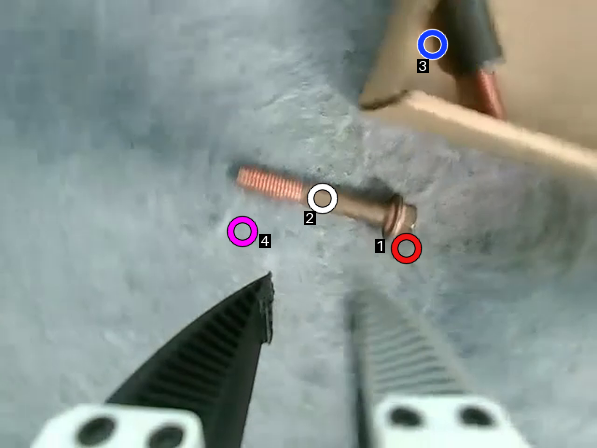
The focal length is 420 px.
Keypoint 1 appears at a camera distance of 0.19 m.
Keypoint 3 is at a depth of 0.17 m.
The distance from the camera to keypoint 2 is 0.18 m.
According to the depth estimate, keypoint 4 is 0.19 m from the camera.
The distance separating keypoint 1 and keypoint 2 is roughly 0.04 m.
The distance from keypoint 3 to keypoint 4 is 0.11 m.
